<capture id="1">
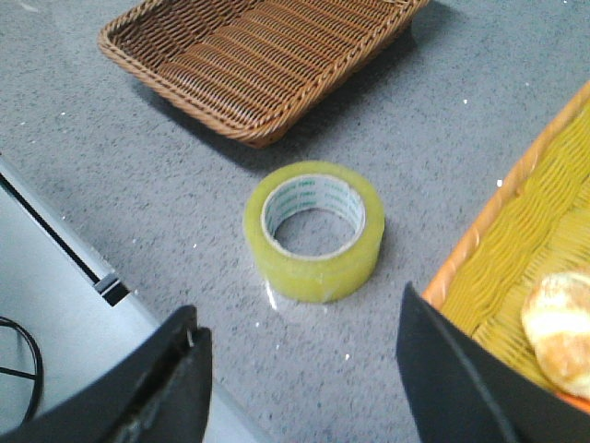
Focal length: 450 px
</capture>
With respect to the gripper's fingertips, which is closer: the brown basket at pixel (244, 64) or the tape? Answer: The tape.
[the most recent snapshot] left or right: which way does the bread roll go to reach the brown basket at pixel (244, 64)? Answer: Left.
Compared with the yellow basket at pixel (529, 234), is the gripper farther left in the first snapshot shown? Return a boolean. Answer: True
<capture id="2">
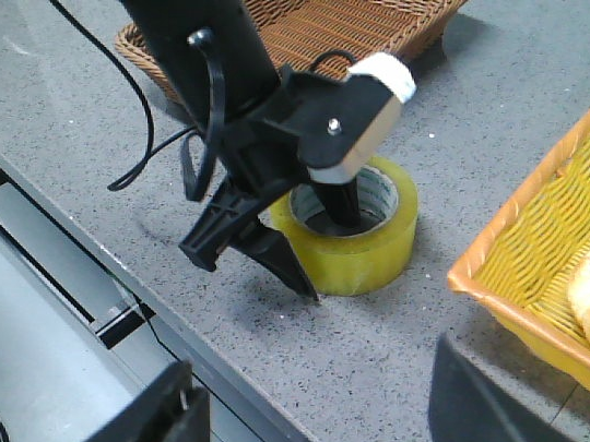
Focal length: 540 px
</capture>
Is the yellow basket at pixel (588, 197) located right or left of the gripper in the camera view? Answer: Right.
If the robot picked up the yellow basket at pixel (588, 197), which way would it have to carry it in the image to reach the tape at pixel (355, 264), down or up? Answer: Down.
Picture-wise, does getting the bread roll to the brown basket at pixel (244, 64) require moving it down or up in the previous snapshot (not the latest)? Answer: Up.
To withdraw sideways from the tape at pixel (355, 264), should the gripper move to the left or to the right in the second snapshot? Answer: Left.
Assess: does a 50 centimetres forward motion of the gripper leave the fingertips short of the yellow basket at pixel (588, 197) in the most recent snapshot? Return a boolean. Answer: False
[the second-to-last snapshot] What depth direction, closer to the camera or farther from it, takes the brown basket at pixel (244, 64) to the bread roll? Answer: Closer.
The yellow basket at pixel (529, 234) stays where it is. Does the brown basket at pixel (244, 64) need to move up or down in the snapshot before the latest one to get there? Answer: Down.
